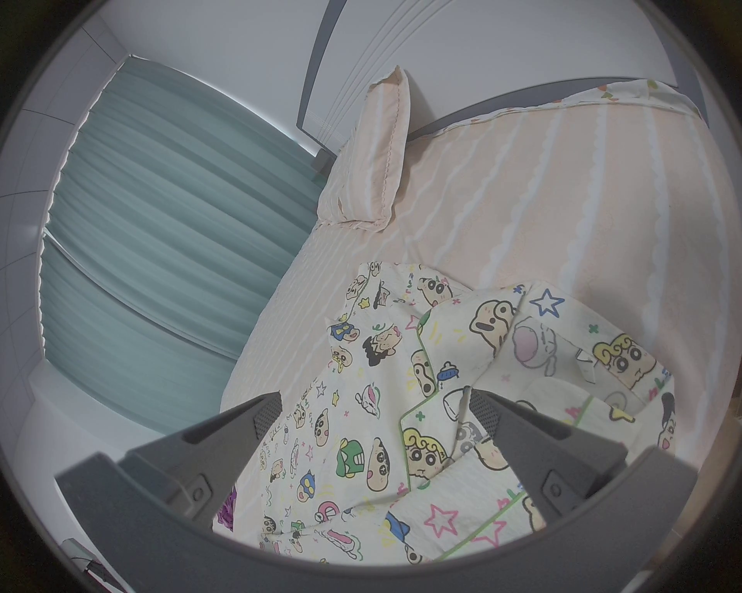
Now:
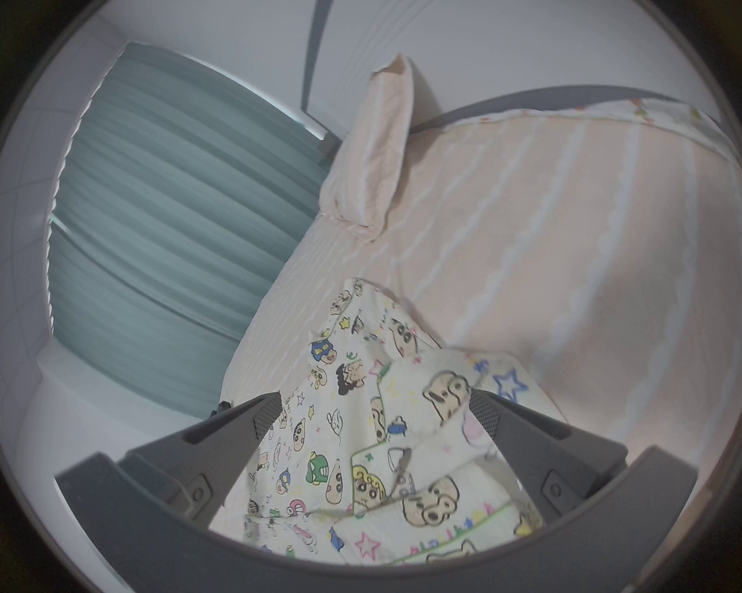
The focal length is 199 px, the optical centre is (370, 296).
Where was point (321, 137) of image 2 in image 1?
[315, 153]
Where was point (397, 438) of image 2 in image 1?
[451, 382]
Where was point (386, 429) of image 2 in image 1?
[435, 379]
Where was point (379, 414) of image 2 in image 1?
[424, 366]
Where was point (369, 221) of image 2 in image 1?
[376, 215]
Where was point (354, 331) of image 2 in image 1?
[377, 306]
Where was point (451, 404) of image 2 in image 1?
[501, 329]
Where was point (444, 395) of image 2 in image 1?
[492, 322]
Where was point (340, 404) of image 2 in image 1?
[372, 376]
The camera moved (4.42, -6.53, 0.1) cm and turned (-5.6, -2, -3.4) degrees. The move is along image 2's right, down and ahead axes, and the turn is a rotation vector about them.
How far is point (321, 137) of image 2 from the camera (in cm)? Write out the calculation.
Same point in image 1: (315, 153)
Lens distortion: too large to triangulate
Estimated depth ≈ 114.9 cm
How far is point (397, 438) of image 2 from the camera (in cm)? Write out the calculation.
Same point in image 1: (451, 382)
Lens distortion: too large to triangulate
Estimated depth ≈ 15.2 cm
